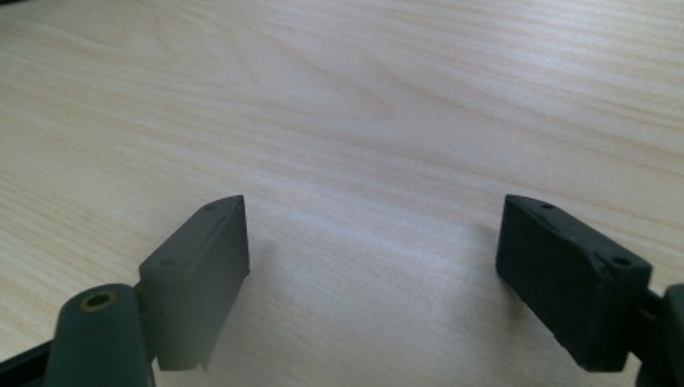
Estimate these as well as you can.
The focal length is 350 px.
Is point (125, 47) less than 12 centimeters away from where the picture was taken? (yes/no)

no

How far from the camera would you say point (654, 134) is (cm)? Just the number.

12.2

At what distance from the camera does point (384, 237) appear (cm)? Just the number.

11.2

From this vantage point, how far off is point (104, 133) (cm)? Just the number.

13.6

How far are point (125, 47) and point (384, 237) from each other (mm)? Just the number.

143

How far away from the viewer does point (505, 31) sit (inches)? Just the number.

5.8

